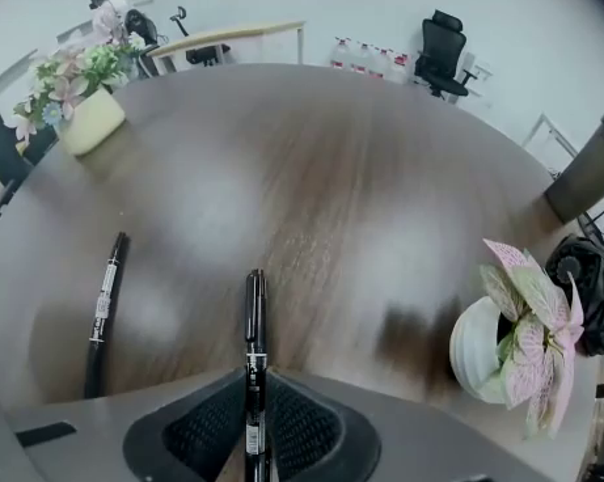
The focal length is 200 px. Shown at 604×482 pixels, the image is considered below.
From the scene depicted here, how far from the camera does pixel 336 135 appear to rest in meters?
0.259

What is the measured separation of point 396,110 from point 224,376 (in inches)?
16.84

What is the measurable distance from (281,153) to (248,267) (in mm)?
149

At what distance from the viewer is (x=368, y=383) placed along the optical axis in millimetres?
135

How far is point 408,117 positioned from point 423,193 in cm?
18.2

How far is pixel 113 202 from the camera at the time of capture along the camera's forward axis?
0.646 feet

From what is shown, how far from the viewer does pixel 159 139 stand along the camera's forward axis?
10.23 inches

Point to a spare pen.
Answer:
(102, 312)

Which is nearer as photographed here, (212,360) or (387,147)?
(212,360)

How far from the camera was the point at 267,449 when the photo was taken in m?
0.075

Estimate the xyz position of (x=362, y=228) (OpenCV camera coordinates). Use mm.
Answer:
(57, -12, 191)

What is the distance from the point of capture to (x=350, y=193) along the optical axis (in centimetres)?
21.1

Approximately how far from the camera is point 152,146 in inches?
9.92

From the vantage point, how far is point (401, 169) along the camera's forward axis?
0.236m

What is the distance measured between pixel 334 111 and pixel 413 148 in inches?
4.96

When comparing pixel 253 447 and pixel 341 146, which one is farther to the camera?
pixel 341 146

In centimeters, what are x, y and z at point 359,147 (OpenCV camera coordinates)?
(7.5, -11.9, 24.9)
